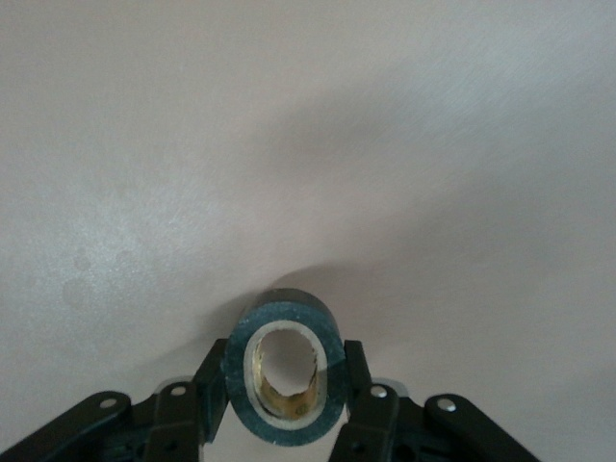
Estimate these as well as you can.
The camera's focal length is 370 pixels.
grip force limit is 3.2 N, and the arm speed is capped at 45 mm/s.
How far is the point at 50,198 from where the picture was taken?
0.163 metres

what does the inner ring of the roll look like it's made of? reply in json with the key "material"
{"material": "cardboard"}

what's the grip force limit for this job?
the grip force limit is 3.2 N.

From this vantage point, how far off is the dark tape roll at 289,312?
0.135 metres

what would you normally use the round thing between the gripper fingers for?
it's tape, normally used for wrapping, sealing or insulating things like wires.

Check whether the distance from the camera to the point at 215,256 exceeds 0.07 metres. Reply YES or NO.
YES

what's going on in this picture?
a black two-fingered gripper has a roll of dark tape between its fingers, over a plain pale surface.

